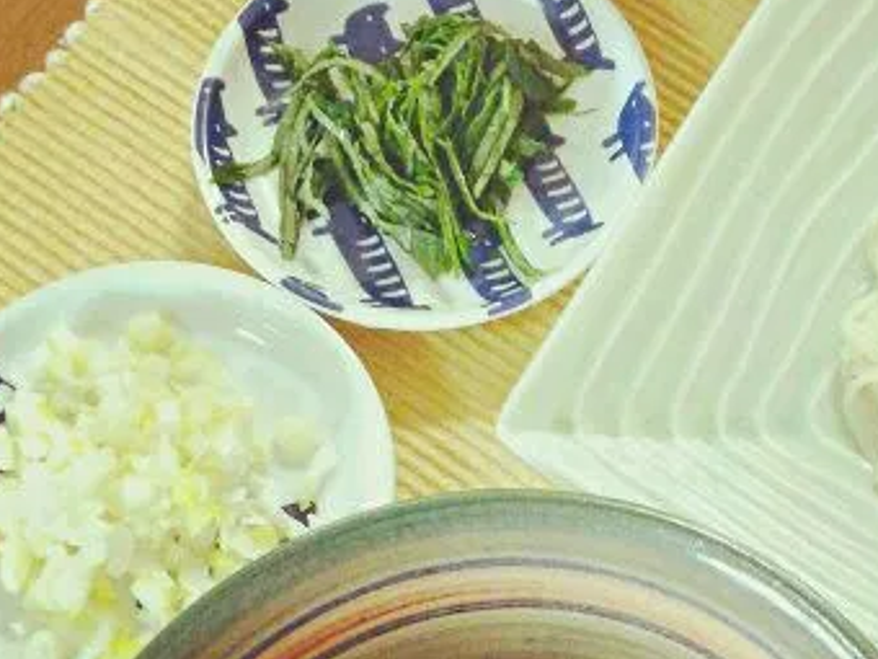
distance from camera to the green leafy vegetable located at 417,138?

54 cm.

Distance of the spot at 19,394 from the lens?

51 cm.

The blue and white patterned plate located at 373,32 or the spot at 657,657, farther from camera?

The blue and white patterned plate located at 373,32.

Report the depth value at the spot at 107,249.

54 cm.

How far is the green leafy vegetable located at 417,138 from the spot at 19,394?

10 cm.

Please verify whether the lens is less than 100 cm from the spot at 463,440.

Yep.

